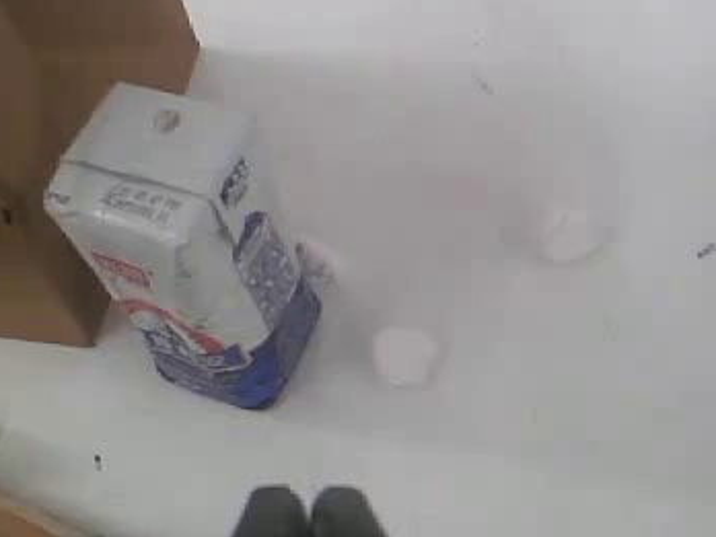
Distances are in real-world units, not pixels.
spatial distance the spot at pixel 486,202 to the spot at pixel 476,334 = 5 cm
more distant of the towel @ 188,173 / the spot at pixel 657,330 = not in this picture
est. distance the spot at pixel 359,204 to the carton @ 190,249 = 13 cm
